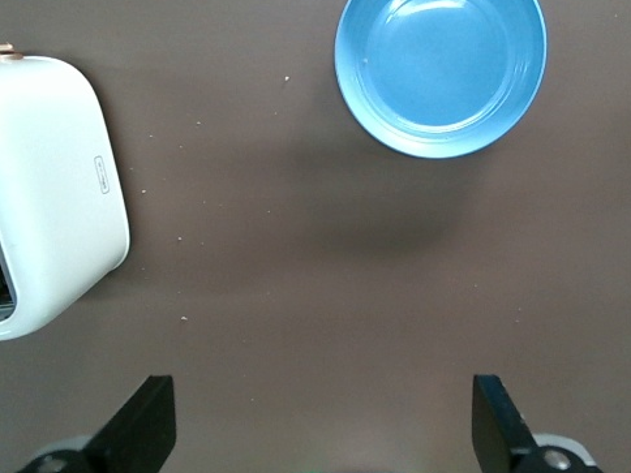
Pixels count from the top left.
Which way is the toaster at (33,228) from the gripper, left or right? Format: JSON
Answer: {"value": "left"}
What distance is the round blue plate at (441,35) from the robot's fingertips in mm? Format: JSON
Answer: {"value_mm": 397}
As viewed from the wrist camera, by how much is the toaster at (33,228) above or below the gripper's line in mm? Format: JSON Count up as positive.
Answer: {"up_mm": 15}
